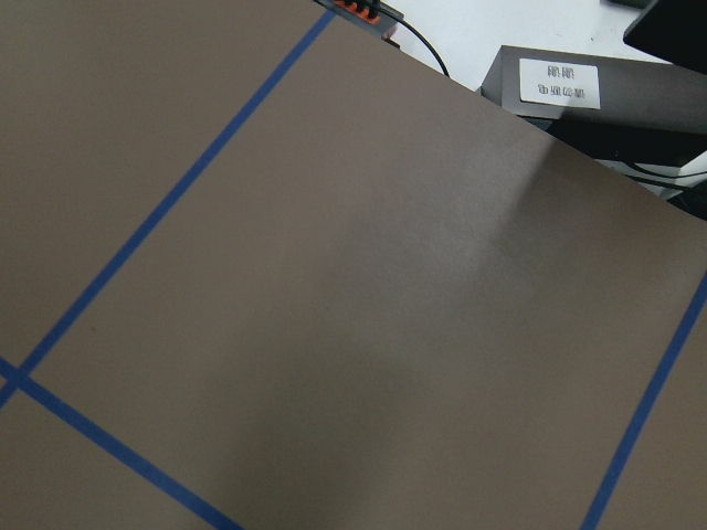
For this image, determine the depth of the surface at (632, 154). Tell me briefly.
0.532 m, roughly.
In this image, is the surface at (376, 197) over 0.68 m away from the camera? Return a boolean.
false
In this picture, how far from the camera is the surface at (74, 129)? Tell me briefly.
0.421 m, roughly.
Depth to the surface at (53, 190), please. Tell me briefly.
0.405 m.
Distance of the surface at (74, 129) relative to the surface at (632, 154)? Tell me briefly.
0.534 m
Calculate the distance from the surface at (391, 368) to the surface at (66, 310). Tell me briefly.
Approximately 0.246 m.
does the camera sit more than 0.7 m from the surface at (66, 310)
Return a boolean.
false
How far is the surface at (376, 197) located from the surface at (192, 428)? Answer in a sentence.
It's about 0.225 m.
